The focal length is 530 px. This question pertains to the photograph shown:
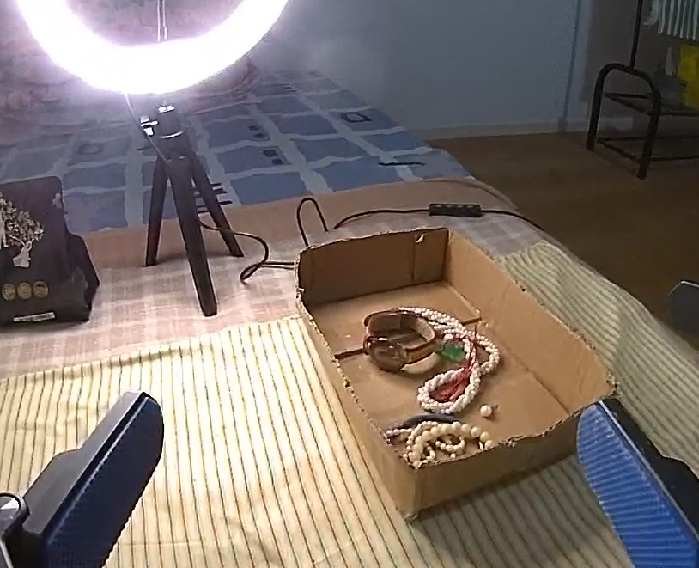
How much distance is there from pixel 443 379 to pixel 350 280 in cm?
14.5

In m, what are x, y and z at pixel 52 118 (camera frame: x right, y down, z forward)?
(-0.690, -0.372, 1.047)

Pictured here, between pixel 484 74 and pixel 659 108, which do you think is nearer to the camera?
pixel 659 108

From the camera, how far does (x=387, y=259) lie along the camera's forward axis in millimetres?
522

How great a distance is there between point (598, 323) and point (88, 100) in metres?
1.125

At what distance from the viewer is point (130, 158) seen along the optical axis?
0.925 meters

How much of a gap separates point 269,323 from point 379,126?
73.4 cm

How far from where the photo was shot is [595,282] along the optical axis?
53.9cm

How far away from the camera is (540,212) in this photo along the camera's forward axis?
150.6 cm

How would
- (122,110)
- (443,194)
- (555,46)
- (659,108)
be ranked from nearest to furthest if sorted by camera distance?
(443,194)
(122,110)
(659,108)
(555,46)

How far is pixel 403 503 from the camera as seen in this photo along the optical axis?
317 mm

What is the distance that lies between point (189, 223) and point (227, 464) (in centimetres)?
24.8

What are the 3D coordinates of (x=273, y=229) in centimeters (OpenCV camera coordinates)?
(-9.5, -6.7, 65.6)

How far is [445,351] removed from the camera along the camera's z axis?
1.480ft

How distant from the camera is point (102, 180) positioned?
83.1cm

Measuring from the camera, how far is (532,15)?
6.106 feet

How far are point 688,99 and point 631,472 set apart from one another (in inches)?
91.86

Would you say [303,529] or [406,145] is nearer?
[303,529]

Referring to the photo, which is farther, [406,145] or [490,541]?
[406,145]

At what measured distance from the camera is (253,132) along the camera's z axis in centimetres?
105.9

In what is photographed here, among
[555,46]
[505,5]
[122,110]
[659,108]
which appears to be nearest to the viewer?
[122,110]

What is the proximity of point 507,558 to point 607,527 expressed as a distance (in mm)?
75

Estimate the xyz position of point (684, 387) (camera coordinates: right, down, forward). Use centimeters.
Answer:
(30.0, 9.8, 40.3)
